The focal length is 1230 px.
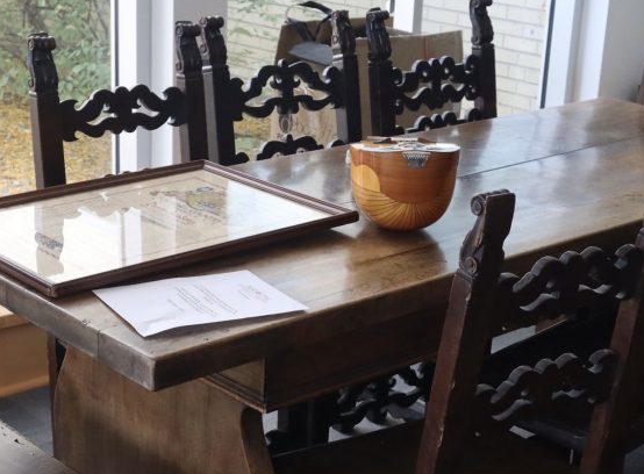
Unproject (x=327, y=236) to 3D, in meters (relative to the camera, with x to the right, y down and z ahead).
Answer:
(0.01, 0.00, 2.00)

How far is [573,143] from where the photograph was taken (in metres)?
2.76

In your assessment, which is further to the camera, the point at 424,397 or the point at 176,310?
the point at 424,397

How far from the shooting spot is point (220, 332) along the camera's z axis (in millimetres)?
1605

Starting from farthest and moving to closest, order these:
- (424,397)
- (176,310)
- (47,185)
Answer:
(424,397), (47,185), (176,310)

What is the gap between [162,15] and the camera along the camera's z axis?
3491 mm

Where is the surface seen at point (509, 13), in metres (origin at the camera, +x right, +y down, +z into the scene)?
(0.72, -0.86, 4.85)

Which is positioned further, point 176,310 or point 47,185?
point 47,185

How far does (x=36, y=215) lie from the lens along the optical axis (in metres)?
1.99

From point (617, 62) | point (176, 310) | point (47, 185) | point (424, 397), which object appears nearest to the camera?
point (176, 310)

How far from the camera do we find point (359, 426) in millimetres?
3105

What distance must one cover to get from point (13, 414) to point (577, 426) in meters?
1.57

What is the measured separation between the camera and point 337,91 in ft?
8.97

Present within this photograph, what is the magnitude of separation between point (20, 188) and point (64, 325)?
1.94 metres

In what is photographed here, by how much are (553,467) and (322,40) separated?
195 cm

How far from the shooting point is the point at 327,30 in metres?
3.66

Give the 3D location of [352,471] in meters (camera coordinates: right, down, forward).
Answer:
(0.05, 0.37, 1.95)

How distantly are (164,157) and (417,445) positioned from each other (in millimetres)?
1847

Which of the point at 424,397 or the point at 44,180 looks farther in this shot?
the point at 424,397

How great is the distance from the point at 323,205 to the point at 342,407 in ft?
2.57

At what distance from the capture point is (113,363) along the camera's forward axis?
158 cm

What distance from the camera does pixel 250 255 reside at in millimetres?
1909

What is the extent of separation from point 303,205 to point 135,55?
1582 millimetres
